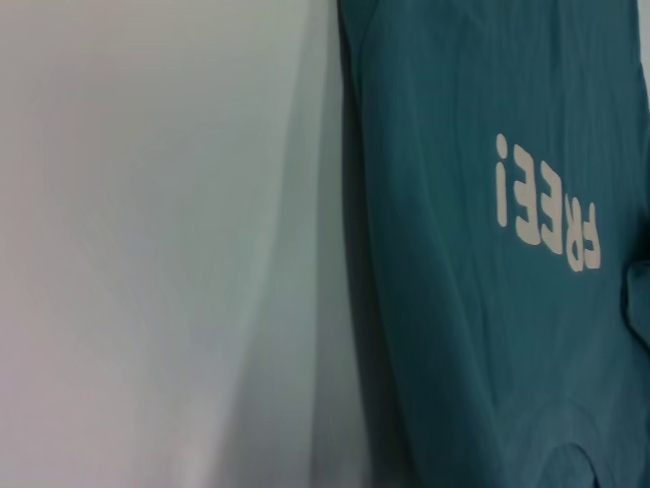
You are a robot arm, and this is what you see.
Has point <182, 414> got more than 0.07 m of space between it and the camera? yes
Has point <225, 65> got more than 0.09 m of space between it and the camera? yes
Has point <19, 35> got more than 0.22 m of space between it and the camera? no
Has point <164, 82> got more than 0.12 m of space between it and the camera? yes
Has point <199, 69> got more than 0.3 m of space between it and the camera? no
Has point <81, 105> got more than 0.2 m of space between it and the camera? no
